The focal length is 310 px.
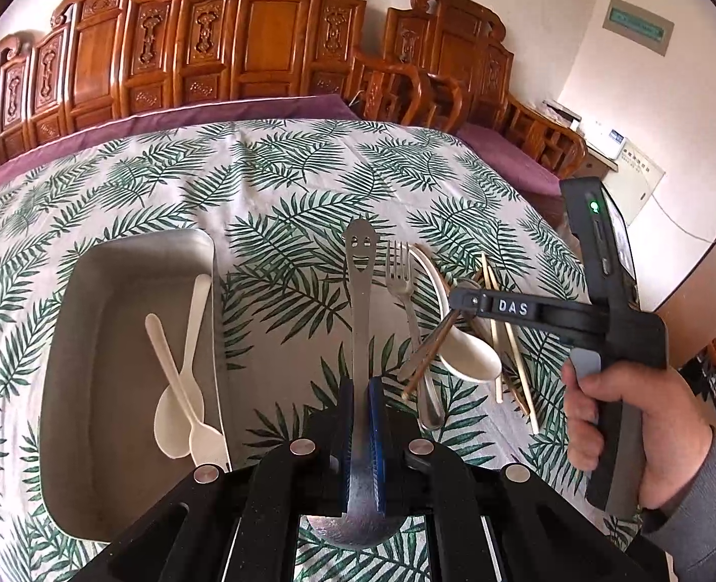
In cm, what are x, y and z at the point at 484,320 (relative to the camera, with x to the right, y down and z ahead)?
(12.2, 2.7, 28.1)

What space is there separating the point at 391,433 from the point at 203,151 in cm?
47.6

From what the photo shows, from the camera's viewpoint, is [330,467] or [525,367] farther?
[525,367]

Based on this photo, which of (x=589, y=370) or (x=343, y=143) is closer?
(x=589, y=370)

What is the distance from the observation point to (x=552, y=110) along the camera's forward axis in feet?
4.171

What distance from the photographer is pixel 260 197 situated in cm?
34.0

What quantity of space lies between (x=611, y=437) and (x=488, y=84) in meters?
1.598

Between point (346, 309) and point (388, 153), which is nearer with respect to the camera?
point (346, 309)

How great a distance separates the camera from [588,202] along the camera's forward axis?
5.49 inches

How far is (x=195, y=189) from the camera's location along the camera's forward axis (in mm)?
329

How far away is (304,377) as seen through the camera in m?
0.211

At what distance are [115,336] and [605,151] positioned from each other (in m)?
2.025

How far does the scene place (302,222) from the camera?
321 mm

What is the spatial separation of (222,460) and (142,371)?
0.099 metres

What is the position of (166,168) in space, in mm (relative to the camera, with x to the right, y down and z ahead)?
(-264, -173, 348)

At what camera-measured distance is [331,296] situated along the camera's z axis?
263mm

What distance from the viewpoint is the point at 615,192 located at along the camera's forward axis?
1.219 m

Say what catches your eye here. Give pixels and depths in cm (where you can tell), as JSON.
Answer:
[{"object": "purple-cushioned bench", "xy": [508, 152], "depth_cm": 101.9}, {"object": "palm-leaf cloth", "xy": [271, 178], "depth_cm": 37.2}, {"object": "smiley-face handle", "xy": [359, 289], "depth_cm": 15.2}, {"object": "grey tray", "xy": [77, 365]}]
